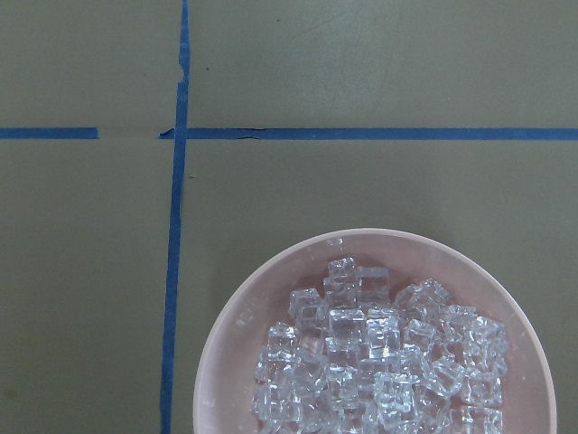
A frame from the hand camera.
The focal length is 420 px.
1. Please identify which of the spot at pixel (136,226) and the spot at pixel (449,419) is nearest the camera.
The spot at pixel (449,419) sits closer.
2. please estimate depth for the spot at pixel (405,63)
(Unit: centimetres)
That's 35.8 centimetres.
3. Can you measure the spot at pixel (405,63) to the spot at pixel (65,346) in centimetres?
Roughly 37.2 centimetres in a straight line.
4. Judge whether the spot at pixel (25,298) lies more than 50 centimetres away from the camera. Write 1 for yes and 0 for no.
0
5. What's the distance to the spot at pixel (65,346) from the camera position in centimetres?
Depth: 34.5 centimetres.
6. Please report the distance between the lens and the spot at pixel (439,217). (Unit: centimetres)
Depth: 34.4 centimetres.
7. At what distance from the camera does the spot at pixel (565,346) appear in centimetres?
33.1 centimetres or so.
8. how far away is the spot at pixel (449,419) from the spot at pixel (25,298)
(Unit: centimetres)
Close to 34.3 centimetres.
